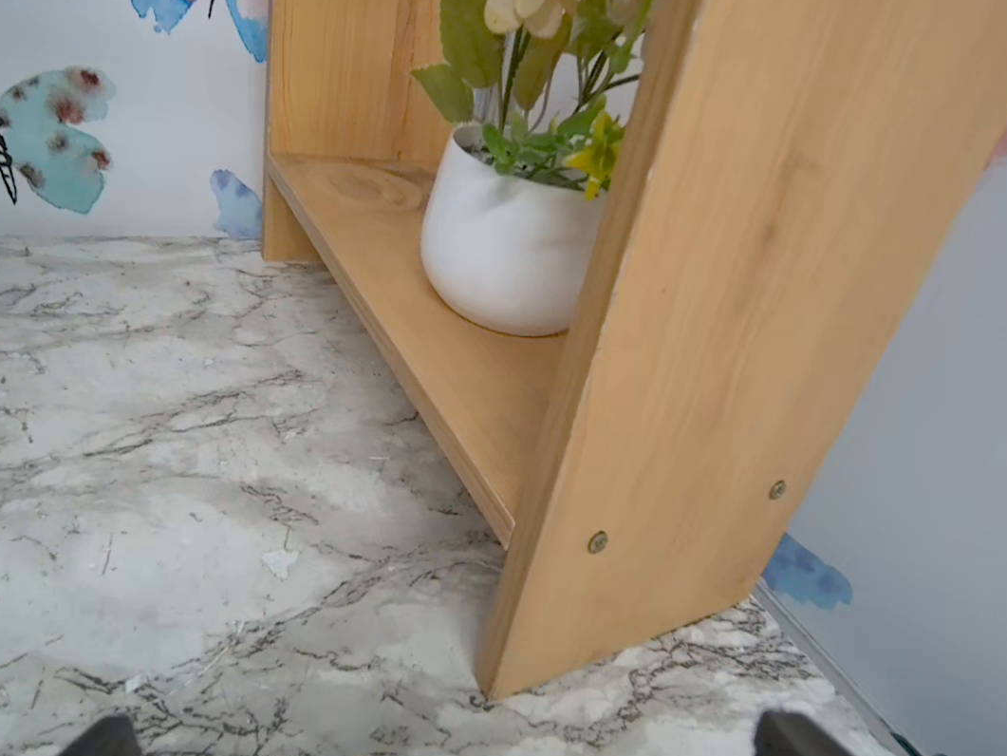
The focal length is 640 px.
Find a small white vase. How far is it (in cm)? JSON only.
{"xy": [508, 229], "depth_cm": 27.5}
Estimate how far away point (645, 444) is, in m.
0.202
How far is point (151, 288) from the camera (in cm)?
42.9
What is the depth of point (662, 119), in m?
0.145
